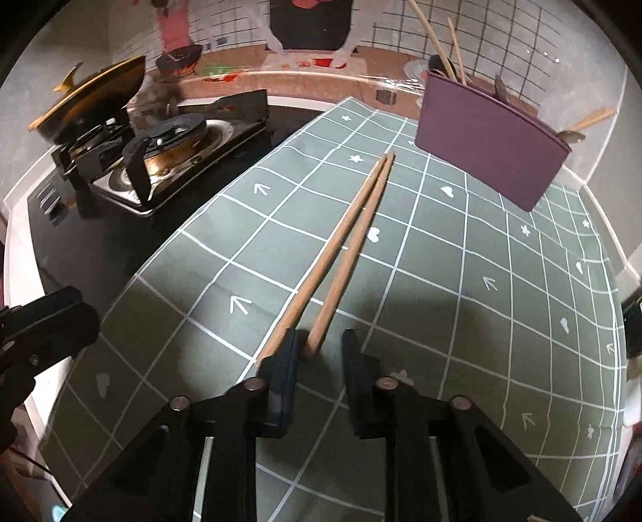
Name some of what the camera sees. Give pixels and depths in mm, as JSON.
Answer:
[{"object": "green checked cloth", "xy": [462, 321], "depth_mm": 135}, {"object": "purple utensil holder", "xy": [490, 141], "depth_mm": 196}]

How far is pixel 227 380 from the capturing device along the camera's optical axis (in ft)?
0.371

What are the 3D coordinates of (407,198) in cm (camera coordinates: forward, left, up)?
(20.2, -7.7, 6.6)

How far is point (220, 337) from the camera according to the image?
126 millimetres

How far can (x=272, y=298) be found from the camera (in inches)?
5.59

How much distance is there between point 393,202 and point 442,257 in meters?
0.064

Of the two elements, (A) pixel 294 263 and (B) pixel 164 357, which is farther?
(A) pixel 294 263

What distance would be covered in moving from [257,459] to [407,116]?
0.445 meters

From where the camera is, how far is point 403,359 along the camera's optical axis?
0.123 meters

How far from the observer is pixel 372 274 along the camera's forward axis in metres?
0.155

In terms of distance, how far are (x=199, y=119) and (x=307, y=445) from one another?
0.334 metres

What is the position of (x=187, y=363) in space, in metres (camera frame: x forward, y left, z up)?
(0.116, 0.073, -0.049)

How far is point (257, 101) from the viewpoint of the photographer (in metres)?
0.246

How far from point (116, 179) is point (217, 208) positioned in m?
0.198

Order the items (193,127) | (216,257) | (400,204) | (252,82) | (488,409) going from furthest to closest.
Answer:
(252,82) → (193,127) → (400,204) → (216,257) → (488,409)

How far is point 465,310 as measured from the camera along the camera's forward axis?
0.141 meters

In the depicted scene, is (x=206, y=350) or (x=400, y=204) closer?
(x=206, y=350)

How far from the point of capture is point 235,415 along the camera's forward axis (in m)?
0.061
